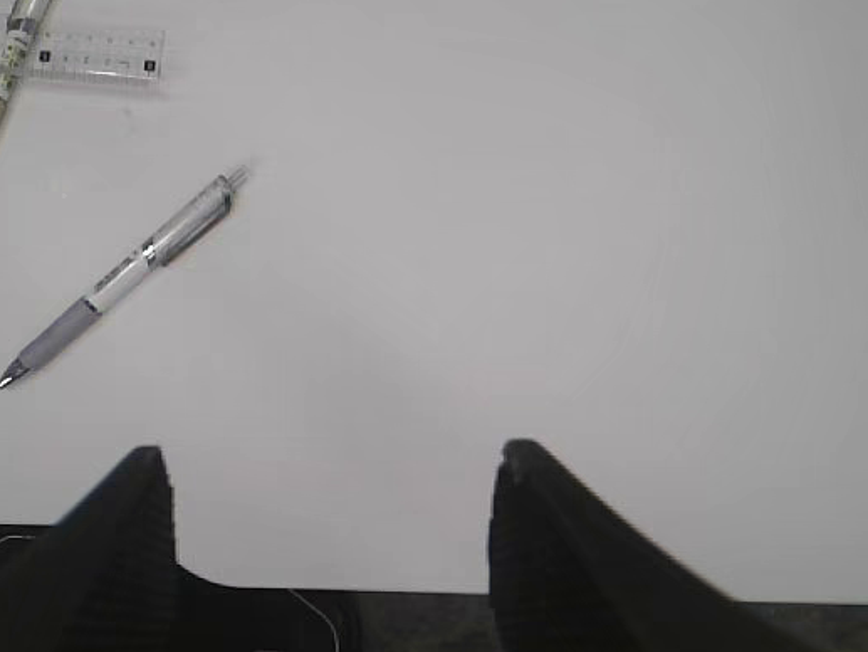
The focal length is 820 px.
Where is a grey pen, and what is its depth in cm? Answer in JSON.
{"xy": [123, 279], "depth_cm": 37.6}
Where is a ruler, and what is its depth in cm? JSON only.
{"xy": [98, 49], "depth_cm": 39.1}
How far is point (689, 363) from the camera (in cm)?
36.9
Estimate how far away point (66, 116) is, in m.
0.396
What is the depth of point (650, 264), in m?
0.376
